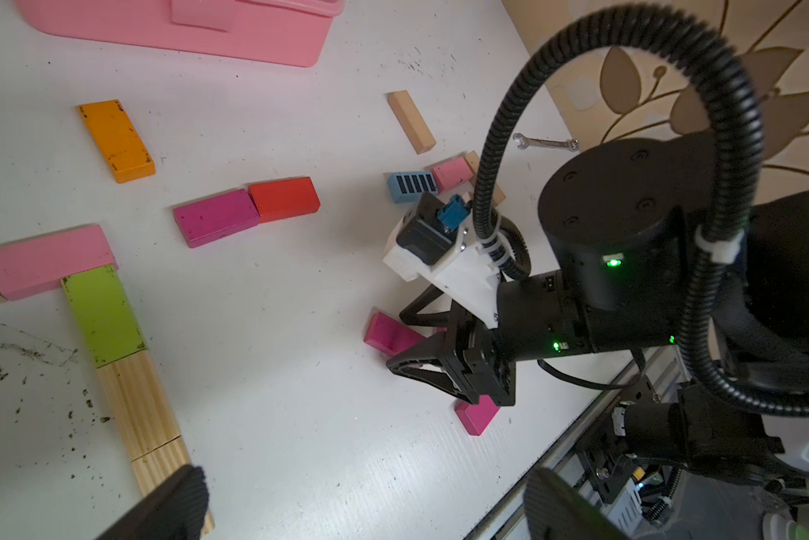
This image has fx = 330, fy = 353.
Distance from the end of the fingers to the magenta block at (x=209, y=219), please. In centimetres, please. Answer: 23.8 centimetres.
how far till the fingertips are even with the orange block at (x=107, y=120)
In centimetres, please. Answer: 21.8 centimetres.
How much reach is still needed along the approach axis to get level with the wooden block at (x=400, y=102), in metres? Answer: 0.401 metres.
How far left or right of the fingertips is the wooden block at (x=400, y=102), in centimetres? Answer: Right 4.0 centimetres.
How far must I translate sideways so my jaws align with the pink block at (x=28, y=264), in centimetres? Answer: Left 21.3 centimetres.
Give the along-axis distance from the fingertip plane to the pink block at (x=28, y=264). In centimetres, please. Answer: 13.1 centimetres.
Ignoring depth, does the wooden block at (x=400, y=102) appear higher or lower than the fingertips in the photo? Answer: Higher.
